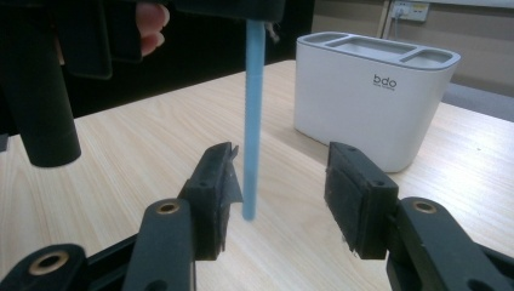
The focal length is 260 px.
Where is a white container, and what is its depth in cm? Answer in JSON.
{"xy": [371, 81], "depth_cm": 23.6}
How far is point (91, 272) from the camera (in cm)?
5.7
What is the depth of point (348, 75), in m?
0.251
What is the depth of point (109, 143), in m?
0.322
